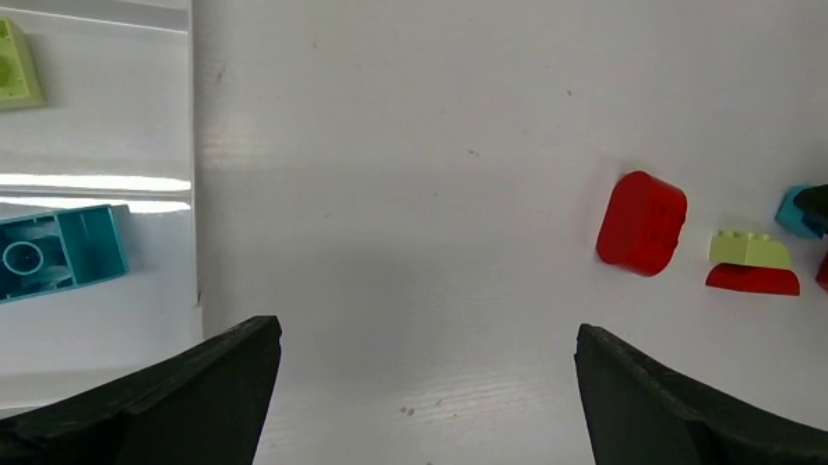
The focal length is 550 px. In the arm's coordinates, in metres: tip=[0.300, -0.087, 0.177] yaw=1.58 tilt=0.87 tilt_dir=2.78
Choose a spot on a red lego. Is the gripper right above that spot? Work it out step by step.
Red lego: at (644, 221)
Spot straight below the gripper: (318, 276)
Gap right in the picture ≈ 0.191 m
Gap up in the picture ≈ 0.032 m
Picture right, in the arm's axes = (cos(yaw), sin(yaw)) = (cos(1.58), sin(1.58)) = (-0.009, 1.000)
Picture up, in the arm's axes = (-sin(yaw), cos(yaw)) = (-1.000, -0.009)
Move = gap right × picture right + gap up × picture up = 0.191 × (-0.009, 1.000) + 0.032 × (-1.000, -0.009) = (-0.034, 0.191) m
New position = tip + move = (0.300, -0.087) + (-0.034, 0.191) = (0.266, 0.104) m
Length of the move = √((-0.034)² + 0.191²) = 0.194 m
Lined up (within 0.02 m)? 0.194 ≥ 0.02, so no
